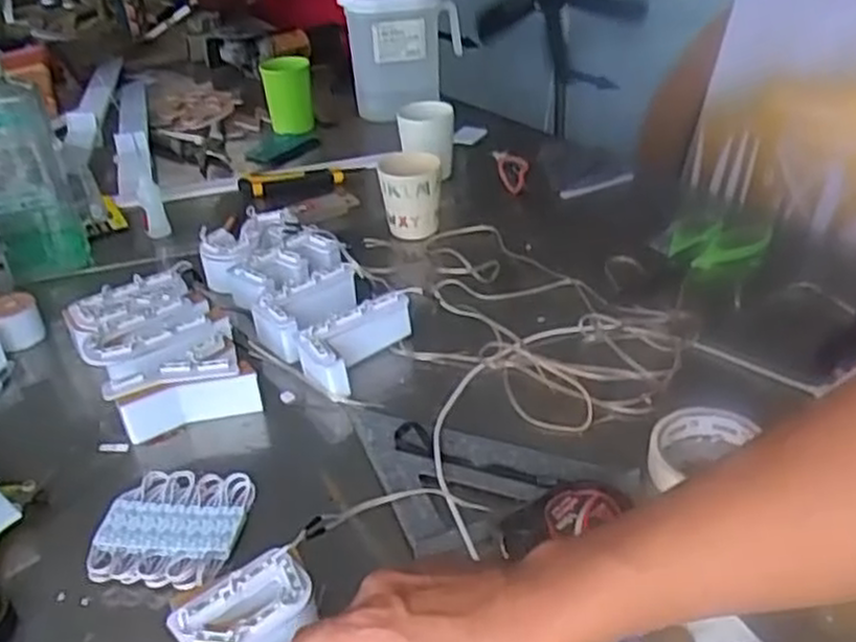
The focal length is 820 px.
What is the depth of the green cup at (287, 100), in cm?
127.9
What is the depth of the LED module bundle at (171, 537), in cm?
59.8
